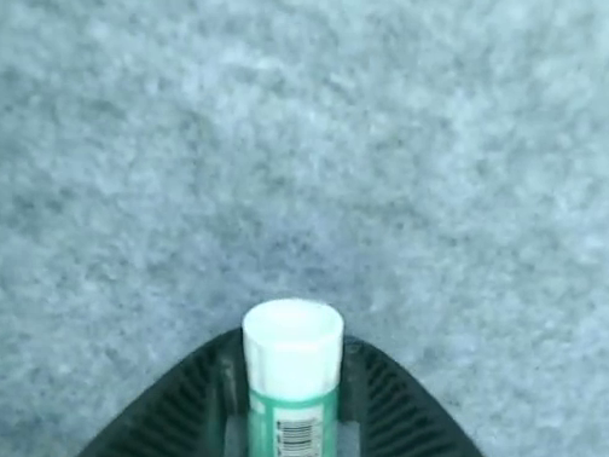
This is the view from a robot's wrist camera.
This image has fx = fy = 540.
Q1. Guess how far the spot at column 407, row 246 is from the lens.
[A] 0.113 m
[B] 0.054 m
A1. [A] 0.113 m

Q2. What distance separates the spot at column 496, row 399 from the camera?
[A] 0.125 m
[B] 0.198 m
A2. [A] 0.125 m

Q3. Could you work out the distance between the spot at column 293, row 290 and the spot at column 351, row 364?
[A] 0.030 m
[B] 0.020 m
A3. [B] 0.020 m

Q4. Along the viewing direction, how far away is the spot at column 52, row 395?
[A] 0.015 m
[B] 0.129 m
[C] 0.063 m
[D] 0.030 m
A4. [B] 0.129 m

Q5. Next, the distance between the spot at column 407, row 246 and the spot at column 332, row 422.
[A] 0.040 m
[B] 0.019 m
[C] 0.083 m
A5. [A] 0.040 m

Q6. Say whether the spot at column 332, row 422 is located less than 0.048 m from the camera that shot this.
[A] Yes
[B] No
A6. [B] No

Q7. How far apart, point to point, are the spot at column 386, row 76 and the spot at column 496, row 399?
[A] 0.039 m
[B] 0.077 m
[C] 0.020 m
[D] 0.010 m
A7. [B] 0.077 m

